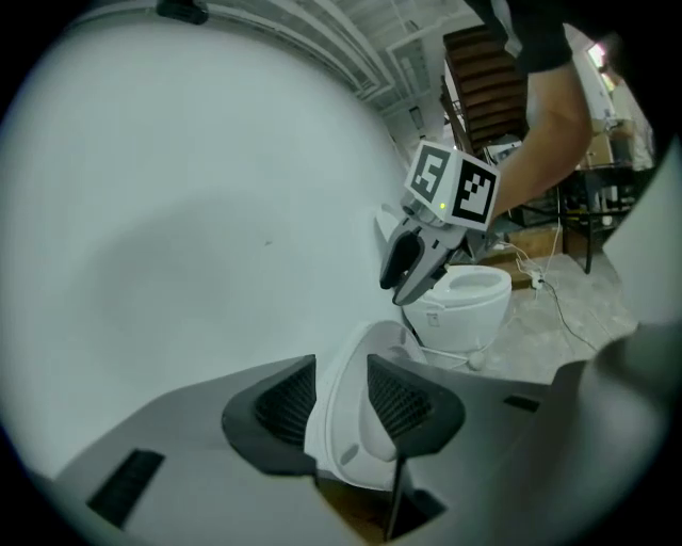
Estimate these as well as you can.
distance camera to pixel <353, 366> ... 24 cm
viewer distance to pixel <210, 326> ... 26 cm
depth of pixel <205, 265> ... 28 cm
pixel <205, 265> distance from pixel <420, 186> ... 40 cm
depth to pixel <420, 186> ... 16 cm
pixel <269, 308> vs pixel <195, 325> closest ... pixel <195, 325>
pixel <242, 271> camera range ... 34 cm
